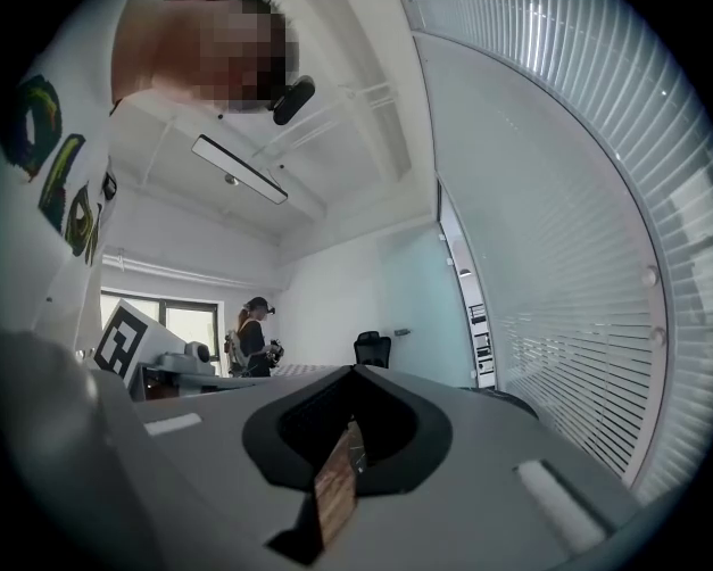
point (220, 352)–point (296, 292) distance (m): 1.65
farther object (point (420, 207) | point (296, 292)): point (296, 292)
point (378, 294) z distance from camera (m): 2.36
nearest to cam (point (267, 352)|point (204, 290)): point (267, 352)
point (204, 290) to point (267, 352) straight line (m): 1.74
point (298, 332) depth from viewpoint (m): 2.85
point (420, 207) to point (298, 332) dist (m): 2.83
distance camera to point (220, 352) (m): 2.28
